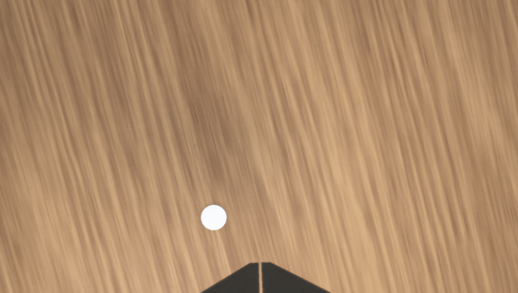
[INFO] the coin seen at (214, 217) along-axis distance ahead of gripper: 14.5cm.
[INFO] the spot at pixel (497, 183) distance to camera: 24.4cm.
[INFO] forward gap from the gripper tips along the gripper's pointing direction to the spot at pixel (204, 65): 14.5cm.
[INFO] lateral and vertical fingertip move to the spot at pixel (204, 65): Left by 5.3cm / up by 12.9cm.
[INFO] the coin seen at (214, 217) L-R distance from jaws: Left by 4.4cm.
